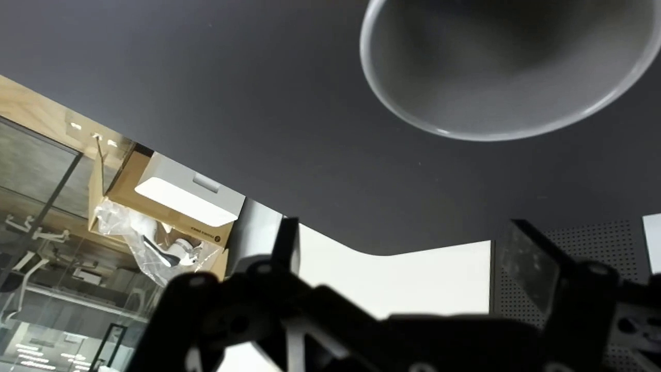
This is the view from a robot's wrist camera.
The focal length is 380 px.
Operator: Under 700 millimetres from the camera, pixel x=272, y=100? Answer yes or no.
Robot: Yes.
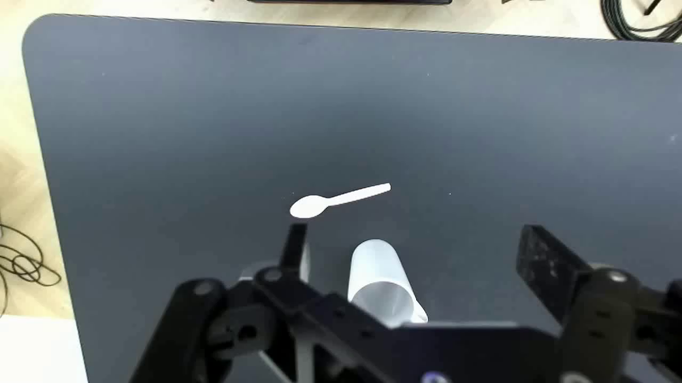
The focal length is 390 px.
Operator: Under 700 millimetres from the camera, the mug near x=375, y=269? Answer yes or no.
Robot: Yes.
